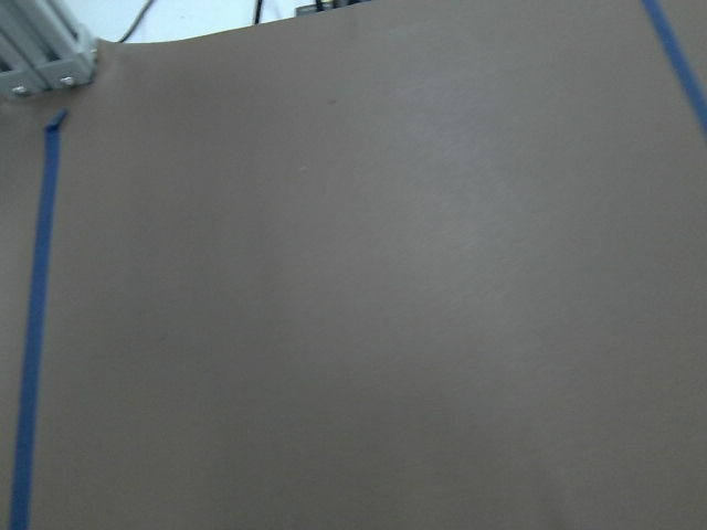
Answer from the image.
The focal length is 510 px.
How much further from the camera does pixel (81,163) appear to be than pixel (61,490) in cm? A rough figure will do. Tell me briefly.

The gap is 7 centimeters.

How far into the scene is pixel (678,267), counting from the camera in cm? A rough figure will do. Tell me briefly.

It's about 27 centimeters away.

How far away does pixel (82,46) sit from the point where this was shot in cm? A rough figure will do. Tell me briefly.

Somewhere near 33 centimeters.

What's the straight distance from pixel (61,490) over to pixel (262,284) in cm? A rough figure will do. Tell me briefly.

Best guess: 14 centimeters.

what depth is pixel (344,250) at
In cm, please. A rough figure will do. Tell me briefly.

Around 29 centimeters.

